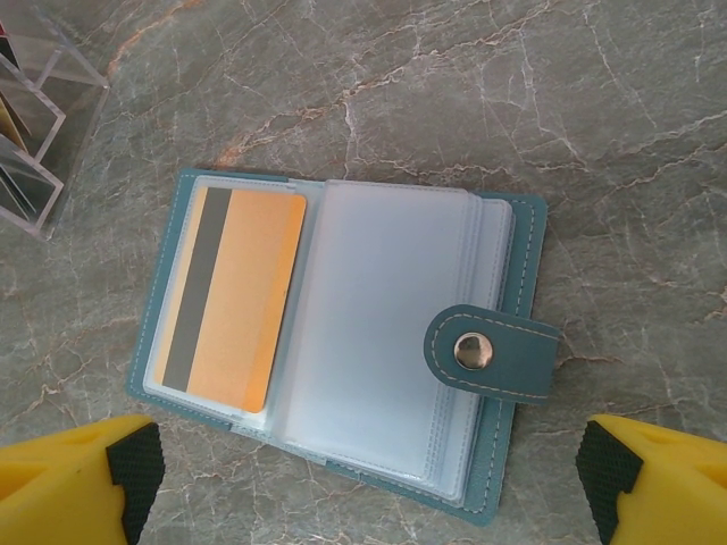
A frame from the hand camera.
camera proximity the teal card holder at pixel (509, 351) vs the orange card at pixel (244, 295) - The teal card holder.
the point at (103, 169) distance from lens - 23.7 centimeters.
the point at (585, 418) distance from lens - 13.2 centimeters.
